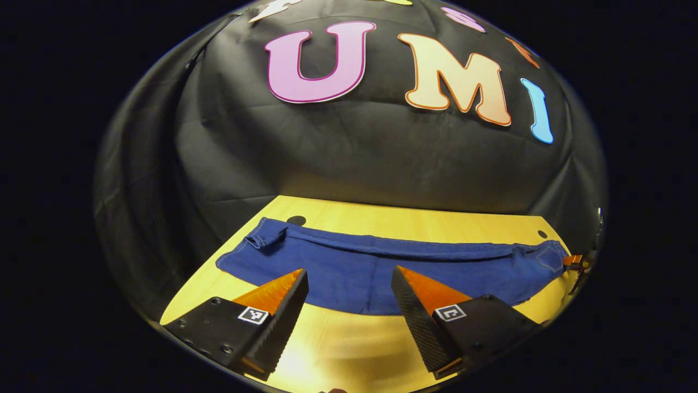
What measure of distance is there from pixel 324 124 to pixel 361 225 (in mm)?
309

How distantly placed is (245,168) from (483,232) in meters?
0.793

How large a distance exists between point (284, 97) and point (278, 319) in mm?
503

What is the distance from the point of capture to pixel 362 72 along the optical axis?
29.6 centimetres

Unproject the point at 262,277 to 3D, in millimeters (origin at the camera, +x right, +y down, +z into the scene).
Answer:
(-158, 160, 261)

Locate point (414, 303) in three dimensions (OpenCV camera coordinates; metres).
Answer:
(0.041, 0.075, 0.087)

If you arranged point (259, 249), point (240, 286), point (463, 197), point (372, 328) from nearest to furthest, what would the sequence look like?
point (372, 328)
point (240, 286)
point (259, 249)
point (463, 197)

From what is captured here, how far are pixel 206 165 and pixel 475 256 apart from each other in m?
0.854

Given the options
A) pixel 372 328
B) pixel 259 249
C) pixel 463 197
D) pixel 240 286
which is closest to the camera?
pixel 372 328

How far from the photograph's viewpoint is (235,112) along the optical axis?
397mm

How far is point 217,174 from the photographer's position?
1.602 feet

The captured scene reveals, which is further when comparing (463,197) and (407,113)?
(463,197)

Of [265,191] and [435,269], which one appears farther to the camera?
[265,191]

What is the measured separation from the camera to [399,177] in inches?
18.10

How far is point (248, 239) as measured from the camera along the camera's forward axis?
1.101ft

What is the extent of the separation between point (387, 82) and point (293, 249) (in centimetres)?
47.2

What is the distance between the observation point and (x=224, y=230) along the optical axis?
1.859 feet

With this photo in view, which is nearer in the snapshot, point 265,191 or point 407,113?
point 407,113

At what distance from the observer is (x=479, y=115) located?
30.1 cm

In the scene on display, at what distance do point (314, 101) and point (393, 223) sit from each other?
41.5 cm

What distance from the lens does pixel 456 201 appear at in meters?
0.470

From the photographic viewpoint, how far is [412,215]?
0.486 meters

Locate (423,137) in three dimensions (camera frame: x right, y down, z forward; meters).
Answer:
(0.184, -0.173, 0.375)
